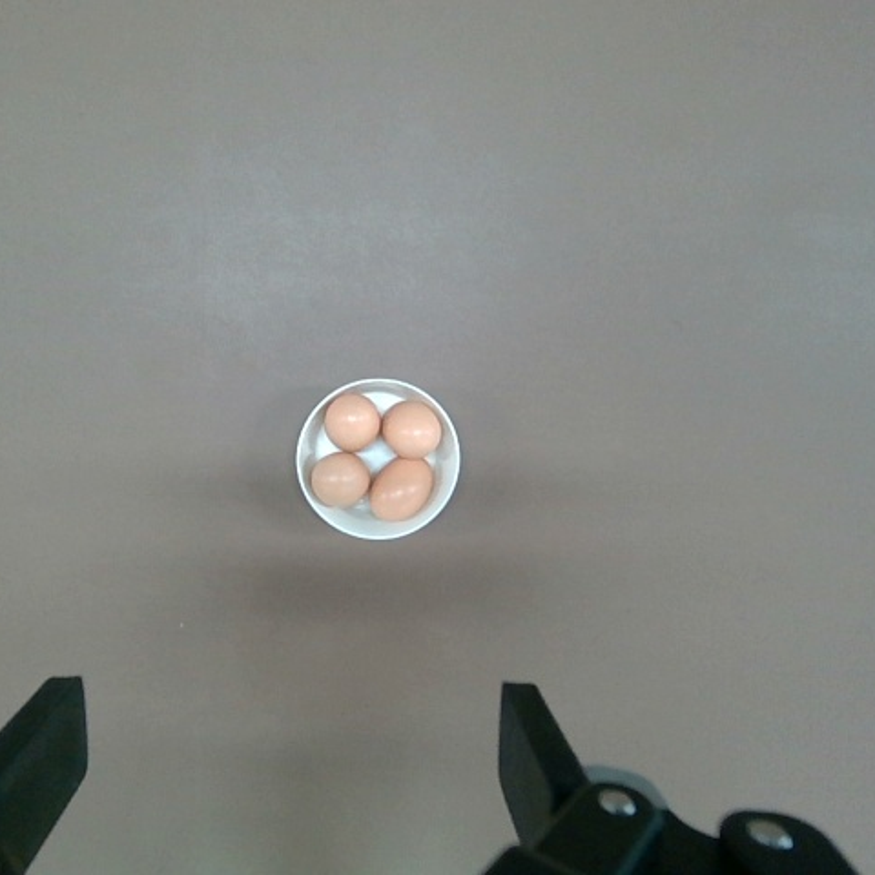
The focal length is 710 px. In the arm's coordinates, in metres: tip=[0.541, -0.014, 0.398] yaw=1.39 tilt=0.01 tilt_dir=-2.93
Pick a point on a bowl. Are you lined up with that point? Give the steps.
Bowl: pixel (307, 465)
Going straight down, the gripper lands at: (327, 471)
Error right in the image ≈ -0.015 m
Error up in the image ≈ 0.001 m
Image right, in the arm's axes = (cos(yaw), sin(yaw)) = (cos(1.39), sin(1.39)) = (0.180, 0.984)
Image up, in the arm's axes = (-sin(yaw), cos(yaw)) = (-0.984, 0.180)
Move = error right × image right + error up × image up = -0.015 × (0.180, 0.984) + 0.001 × (-0.984, 0.180) = (-0.004, -0.015) m
New position = tip + move = (0.541, -0.014) + (-0.004, -0.015) = (0.537, -0.029) m
Length of the move = √((-0.004)² + (-0.015)²) = 0.016 m
Lined up (within 0.02 m)? 0.016 < 0.02, so yes
